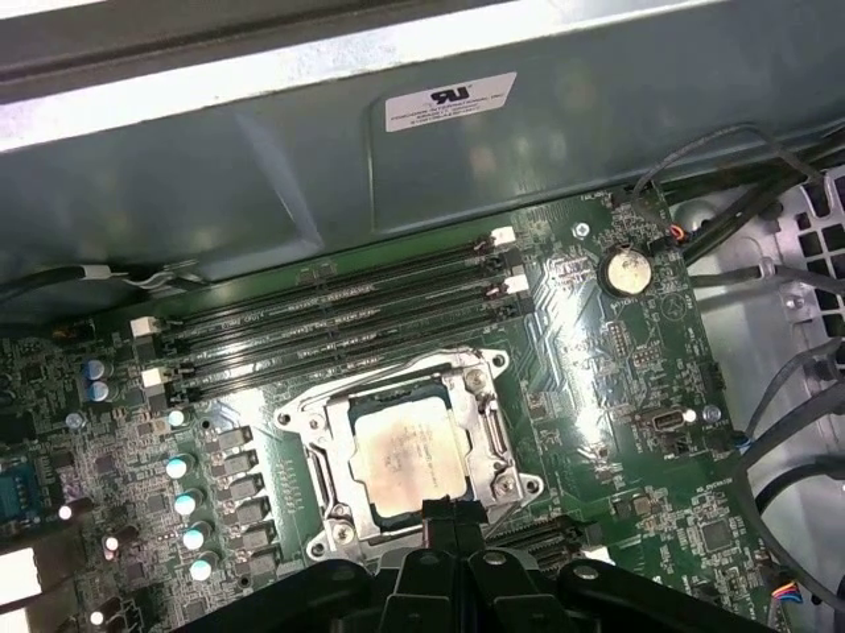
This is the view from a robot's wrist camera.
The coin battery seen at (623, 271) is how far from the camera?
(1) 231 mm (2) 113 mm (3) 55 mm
1
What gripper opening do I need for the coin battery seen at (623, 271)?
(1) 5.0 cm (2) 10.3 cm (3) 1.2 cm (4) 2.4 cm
4
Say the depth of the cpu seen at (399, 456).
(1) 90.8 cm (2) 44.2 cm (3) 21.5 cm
3
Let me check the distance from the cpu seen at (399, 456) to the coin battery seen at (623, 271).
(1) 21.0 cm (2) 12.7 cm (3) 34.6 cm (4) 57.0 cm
2
